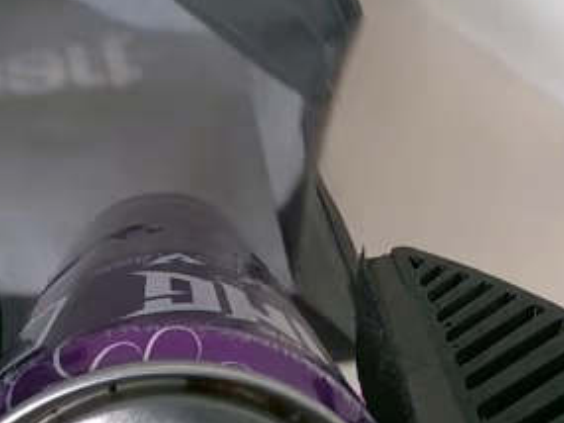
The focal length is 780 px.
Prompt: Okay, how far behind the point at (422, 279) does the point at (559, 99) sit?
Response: 39.7 cm

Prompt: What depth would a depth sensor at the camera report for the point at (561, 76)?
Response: 49.0 cm

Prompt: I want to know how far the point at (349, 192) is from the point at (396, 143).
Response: 4.6 cm

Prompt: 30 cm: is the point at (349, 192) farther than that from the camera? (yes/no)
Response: yes

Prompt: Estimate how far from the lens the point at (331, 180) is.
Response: 46.5 cm

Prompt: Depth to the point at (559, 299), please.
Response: 45.4 cm

